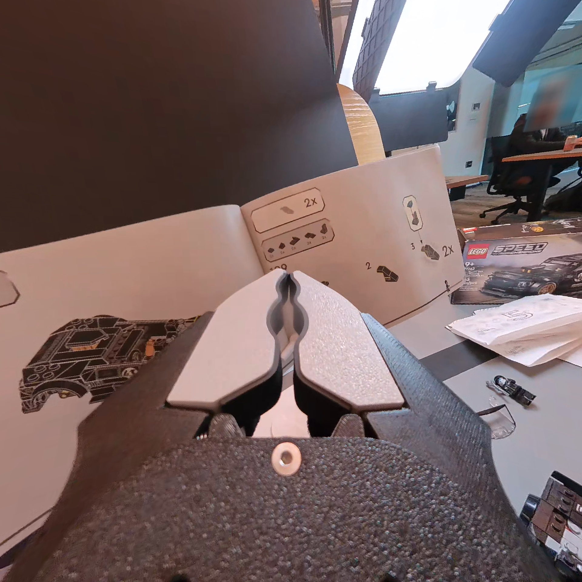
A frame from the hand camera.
Question: Give me the range from the camera to pixel x=526, y=382. (Unit: cm)
Answer: 32.5

Question: closer one? pixel x=504, y=174 / pixel x=432, y=310
Answer: pixel x=432, y=310

Question: camera distance: pixel x=84, y=366 less than pixel x=551, y=510? Write 1 for yes and 0 for no.
Answer: 1

Question: Is pixel x=254, y=24 set back farther from the camera than pixel x=512, y=65? Write 1 for yes and 0 for no.
Answer: 0

Question: Pixel x=551, y=510 is how far from pixel x=84, y=366? (Unit: cm)
Answer: 34.9

